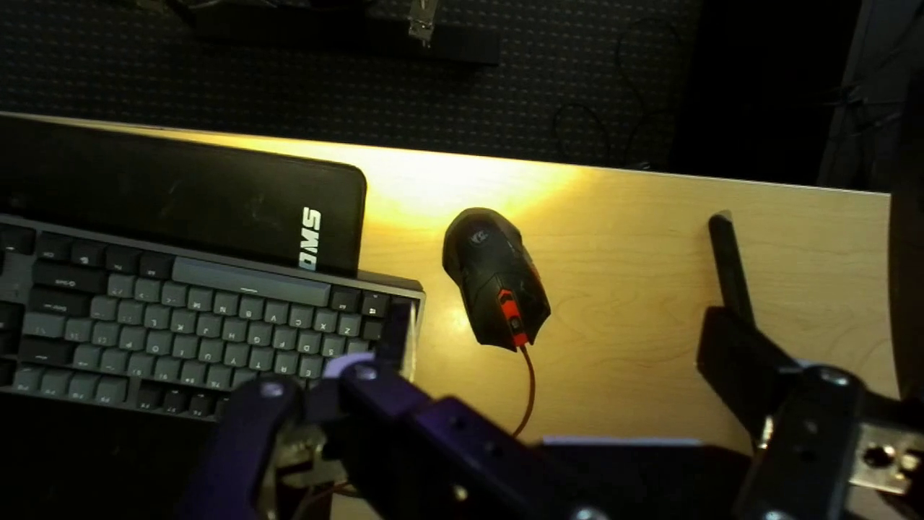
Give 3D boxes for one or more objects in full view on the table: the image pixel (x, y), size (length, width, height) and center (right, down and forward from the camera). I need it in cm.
1. black computer mouse: [506, 303], [11.8, 6.4, 4.3], [2.7, 1.6, 43.3] cm

